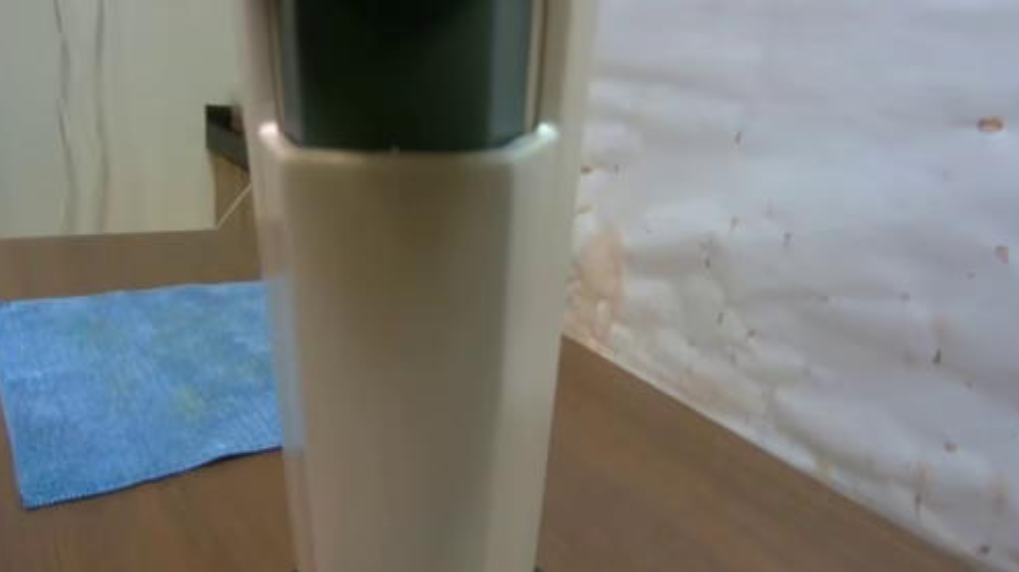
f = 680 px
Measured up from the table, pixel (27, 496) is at 0 cm.
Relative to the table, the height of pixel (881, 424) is 6 cm.
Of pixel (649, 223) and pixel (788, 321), pixel (788, 321) is lower.
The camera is 26 cm above the table.
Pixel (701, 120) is 22 cm above the table.
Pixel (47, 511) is 0 cm above the table.
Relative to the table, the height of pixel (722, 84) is 25 cm.
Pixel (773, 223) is 16 cm above the table.
